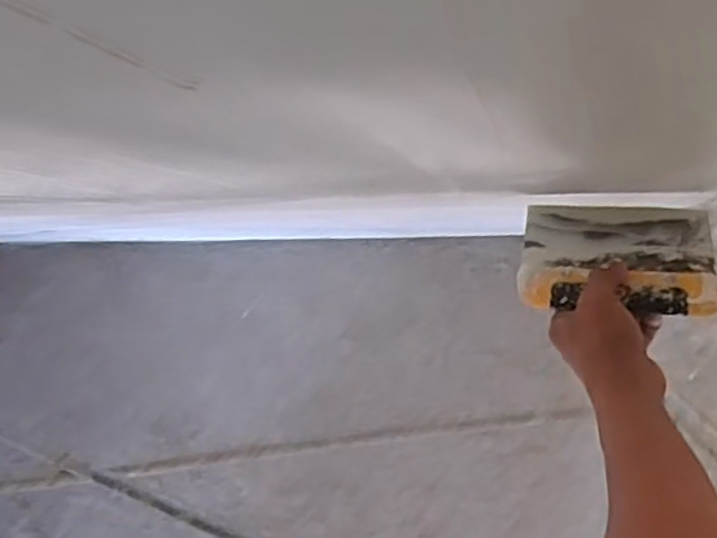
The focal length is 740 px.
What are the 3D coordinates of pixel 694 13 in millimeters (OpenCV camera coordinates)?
(245, -186, 523)

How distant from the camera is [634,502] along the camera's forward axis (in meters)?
0.403

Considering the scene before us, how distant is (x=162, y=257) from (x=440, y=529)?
106.1 cm

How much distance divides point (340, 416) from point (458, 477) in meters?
0.352

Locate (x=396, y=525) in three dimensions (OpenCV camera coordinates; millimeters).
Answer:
(105, 684, 2004)

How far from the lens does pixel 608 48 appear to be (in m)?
0.548

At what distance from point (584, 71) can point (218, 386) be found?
1701mm

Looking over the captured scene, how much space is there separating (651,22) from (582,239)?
0.177 meters

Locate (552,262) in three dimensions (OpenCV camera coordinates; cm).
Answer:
(15.7, -0.5, 58.9)

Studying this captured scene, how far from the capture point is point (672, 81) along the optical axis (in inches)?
21.46

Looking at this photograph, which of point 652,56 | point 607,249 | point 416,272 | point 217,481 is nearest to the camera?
point 652,56

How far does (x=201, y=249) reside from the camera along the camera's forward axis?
2.088 meters

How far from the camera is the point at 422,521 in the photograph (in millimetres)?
1950

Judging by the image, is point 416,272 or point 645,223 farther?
point 416,272

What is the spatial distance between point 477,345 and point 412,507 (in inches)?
18.24

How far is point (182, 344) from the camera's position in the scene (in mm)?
2120

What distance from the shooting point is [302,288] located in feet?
6.655

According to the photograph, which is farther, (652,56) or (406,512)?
(406,512)

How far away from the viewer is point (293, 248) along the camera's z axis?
2.030 meters

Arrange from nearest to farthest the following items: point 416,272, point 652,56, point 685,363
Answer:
1. point 652,56
2. point 685,363
3. point 416,272

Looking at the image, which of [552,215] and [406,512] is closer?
[552,215]

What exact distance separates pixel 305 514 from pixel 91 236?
0.947 meters

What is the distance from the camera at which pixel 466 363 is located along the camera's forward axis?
1931 mm
